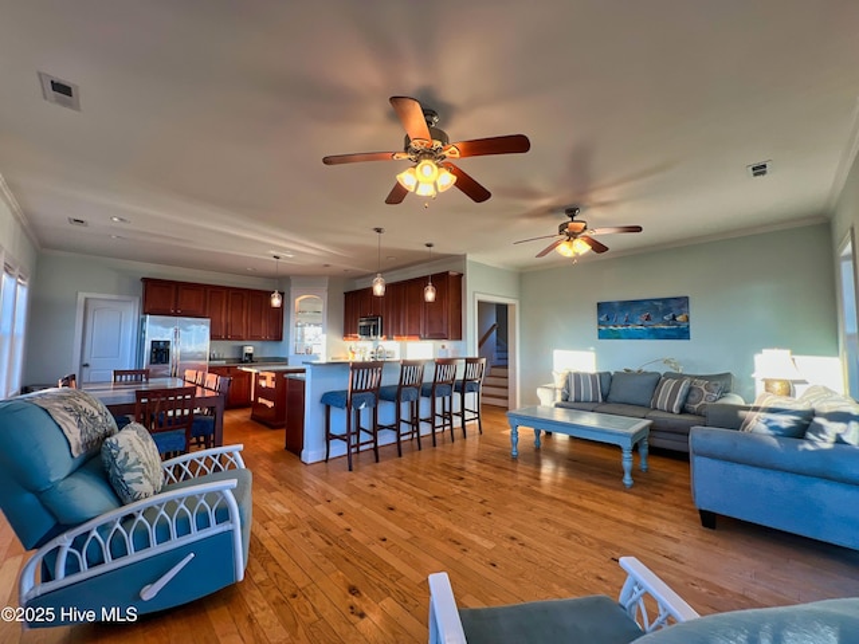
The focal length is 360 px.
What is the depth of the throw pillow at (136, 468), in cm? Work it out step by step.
Edge pixels: (121, 428), (148, 498)
Physical size ≈ 35.3 cm
Apparent size = √((148 - 121)² + (498 - 428)²) = 75 px
Depth = focal length · physical size / apparent size = 360 · 35.3 / 75 = 169.4 cm
